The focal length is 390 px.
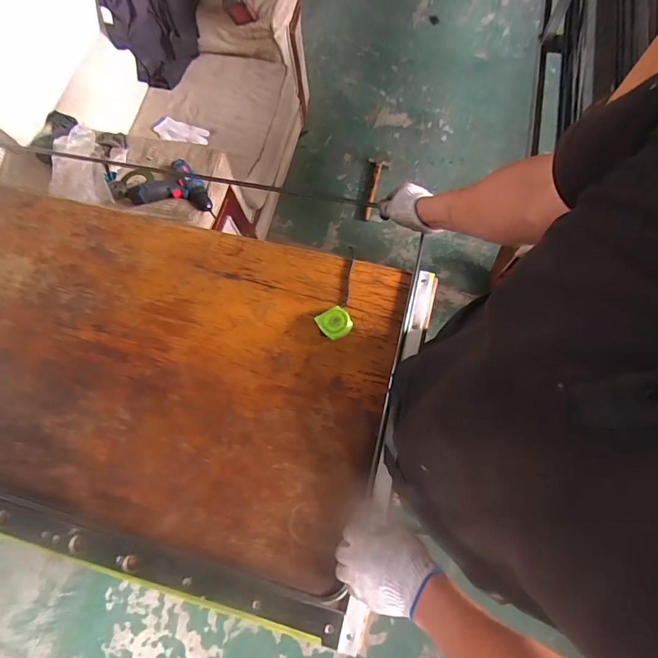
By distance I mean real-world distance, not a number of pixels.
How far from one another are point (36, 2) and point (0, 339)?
3.541 ft

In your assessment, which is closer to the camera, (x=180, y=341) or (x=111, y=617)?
(x=180, y=341)

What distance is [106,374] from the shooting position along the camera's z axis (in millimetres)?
750

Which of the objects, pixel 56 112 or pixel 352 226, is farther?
pixel 352 226

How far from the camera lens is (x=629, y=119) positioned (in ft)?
0.935

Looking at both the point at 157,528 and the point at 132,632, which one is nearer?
the point at 157,528

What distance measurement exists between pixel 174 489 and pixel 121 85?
1.398m

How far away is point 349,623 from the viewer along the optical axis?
60.8 cm

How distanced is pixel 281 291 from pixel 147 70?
1.209m

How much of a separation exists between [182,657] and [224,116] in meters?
1.780

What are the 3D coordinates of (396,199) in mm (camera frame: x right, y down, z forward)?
(125, -241, 715)

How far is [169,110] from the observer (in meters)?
1.419

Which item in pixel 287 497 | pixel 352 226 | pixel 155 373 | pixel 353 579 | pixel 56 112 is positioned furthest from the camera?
pixel 352 226

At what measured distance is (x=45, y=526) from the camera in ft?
2.214

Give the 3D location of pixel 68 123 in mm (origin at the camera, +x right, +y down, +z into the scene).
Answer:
(-805, -636, 1204)

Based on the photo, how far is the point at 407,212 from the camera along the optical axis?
678mm

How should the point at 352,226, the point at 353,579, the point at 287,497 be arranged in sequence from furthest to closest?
1. the point at 352,226
2. the point at 287,497
3. the point at 353,579

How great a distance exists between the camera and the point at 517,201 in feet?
1.619

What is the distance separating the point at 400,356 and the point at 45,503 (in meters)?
0.673

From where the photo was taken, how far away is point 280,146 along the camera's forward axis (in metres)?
1.548

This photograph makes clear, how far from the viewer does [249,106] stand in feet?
4.527

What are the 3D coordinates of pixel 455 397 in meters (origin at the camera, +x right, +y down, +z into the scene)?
(0.108, 0.057, 0.330)

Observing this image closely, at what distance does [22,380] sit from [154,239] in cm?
36.8
